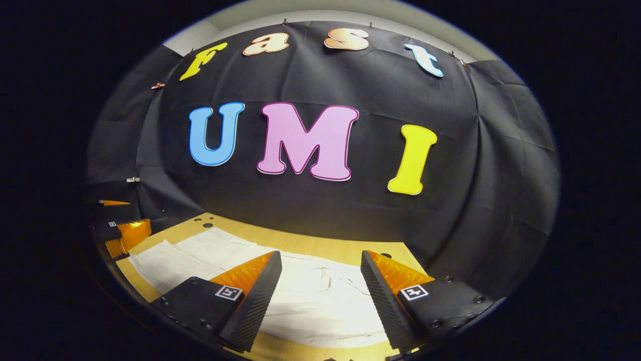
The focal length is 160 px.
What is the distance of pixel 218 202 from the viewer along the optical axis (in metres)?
0.66

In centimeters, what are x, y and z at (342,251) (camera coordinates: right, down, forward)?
(8.6, 30.9, 59.9)

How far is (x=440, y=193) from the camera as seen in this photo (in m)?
0.57

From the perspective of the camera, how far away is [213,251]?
17.85 inches

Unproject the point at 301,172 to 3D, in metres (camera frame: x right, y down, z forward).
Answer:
(-0.075, -0.051, 0.583)

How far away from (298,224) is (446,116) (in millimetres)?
844

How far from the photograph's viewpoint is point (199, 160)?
56.1 cm

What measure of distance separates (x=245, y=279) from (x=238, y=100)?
69.0 cm

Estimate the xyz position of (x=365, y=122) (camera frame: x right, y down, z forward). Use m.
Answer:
(0.157, -0.251, 0.517)

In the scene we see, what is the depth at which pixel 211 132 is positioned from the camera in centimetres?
53.6

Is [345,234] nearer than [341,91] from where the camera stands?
No

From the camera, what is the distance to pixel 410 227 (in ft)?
2.09

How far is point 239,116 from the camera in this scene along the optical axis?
0.53 m

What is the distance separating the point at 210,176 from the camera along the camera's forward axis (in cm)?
60.6

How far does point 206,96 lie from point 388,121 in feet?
2.59

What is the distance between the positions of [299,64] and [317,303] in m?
0.90

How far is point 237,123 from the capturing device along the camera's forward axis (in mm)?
539

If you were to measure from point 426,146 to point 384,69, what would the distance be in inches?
15.27

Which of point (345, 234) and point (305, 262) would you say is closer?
point (305, 262)

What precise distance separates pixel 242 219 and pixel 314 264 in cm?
42.1

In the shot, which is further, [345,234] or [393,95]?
[345,234]
